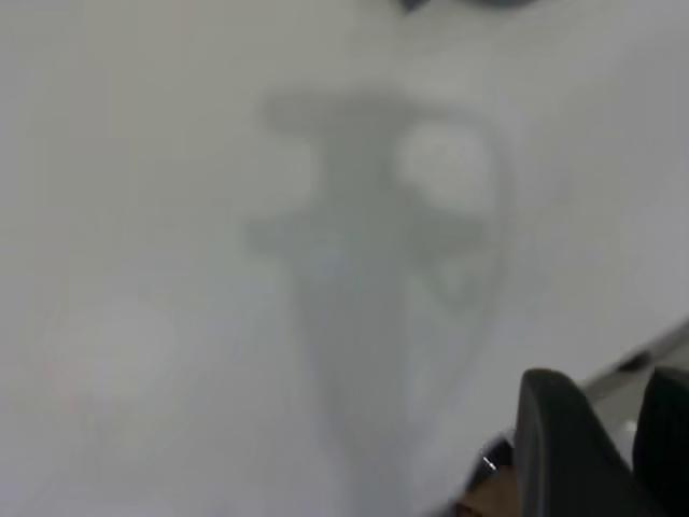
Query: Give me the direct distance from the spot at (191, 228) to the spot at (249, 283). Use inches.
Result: 2.2 inches
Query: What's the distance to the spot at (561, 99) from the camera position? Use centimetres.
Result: 44.3 centimetres
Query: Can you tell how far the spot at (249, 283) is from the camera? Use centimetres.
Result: 47.2 centimetres
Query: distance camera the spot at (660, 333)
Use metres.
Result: 0.477 metres
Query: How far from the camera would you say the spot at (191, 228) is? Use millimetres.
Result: 464 millimetres
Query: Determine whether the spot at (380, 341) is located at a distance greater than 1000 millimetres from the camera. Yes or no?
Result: no
